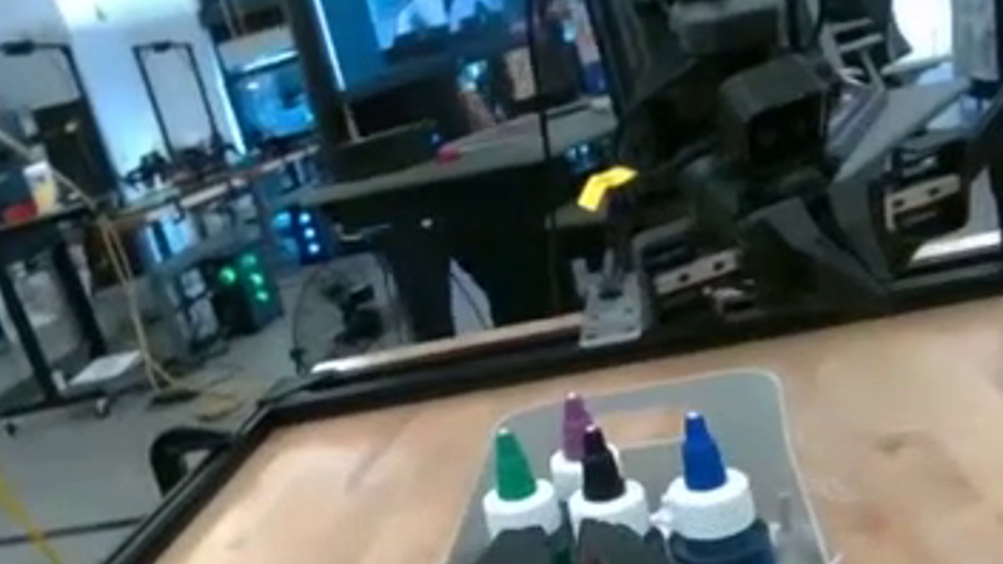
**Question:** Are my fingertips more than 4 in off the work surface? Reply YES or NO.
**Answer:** YES.

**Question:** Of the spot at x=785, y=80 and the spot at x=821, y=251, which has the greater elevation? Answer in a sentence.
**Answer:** The one that's higher is the spot at x=785, y=80.

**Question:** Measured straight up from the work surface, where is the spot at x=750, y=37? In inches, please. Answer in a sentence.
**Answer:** The spot at x=750, y=37 is 9.0 in above the work surface.

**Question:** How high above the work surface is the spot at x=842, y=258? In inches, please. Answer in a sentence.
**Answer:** The spot at x=842, y=258 is 4.8 in above the work surface.

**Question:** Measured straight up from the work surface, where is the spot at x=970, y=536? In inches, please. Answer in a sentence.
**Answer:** Relative to the work surface, the height of the spot at x=970, y=536 is 0.0 in.

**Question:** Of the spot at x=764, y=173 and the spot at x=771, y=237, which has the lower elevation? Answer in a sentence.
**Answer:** Of the spot at x=764, y=173 and the spot at x=771, y=237, the spot at x=771, y=237 is lower.

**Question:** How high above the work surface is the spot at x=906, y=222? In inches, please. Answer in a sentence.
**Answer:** Relative to the work surface, the height of the spot at x=906, y=222 is 4.5 in.

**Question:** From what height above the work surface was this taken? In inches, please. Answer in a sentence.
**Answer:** The camera is 10.3 in above the work surface.

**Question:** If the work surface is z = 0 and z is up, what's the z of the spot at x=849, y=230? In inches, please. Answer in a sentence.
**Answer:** The spot at x=849, y=230 is 5.2 in above the work surface.

